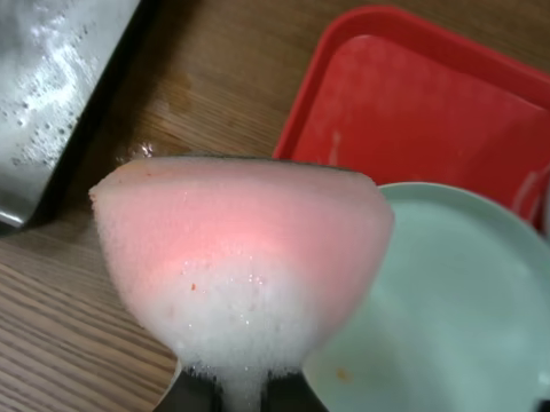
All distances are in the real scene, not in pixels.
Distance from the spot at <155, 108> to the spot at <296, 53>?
Around 10.9 cm
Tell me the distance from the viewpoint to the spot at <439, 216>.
Around 25.2 cm
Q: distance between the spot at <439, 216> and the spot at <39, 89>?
Around 27.8 cm
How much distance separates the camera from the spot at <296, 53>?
Around 27.3 cm
